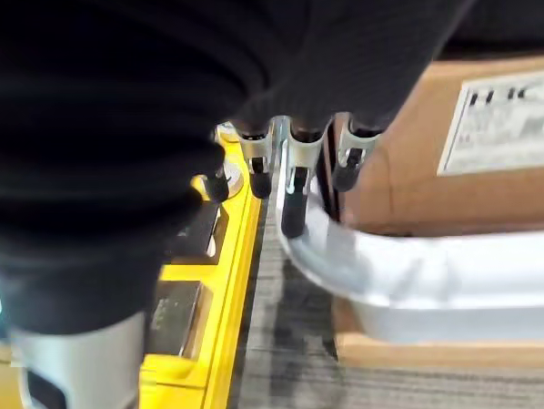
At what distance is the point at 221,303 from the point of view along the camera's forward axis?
15.00 inches

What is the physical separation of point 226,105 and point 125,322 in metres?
0.054

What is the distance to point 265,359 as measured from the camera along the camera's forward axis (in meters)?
0.504

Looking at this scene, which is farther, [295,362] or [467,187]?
[295,362]

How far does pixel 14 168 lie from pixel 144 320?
0.044 m

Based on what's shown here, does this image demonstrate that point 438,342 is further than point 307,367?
No

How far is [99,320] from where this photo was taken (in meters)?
0.059

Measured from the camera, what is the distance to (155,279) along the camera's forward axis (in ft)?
0.222

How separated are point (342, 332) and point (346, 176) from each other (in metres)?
0.291

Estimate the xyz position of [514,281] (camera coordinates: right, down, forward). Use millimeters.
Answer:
(119, 38, 144)

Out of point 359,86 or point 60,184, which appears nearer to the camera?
point 60,184

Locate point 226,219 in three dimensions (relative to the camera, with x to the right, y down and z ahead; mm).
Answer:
(-71, 23, 446)

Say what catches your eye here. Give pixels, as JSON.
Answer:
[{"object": "cardboard carton", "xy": [418, 162]}, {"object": "white plastic box", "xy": [409, 280]}]

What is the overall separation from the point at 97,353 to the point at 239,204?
40.2cm

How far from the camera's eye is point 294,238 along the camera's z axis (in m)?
0.162

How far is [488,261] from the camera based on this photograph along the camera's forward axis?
147mm

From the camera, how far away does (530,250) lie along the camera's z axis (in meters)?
0.147

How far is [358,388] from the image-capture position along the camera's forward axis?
45.0 centimetres
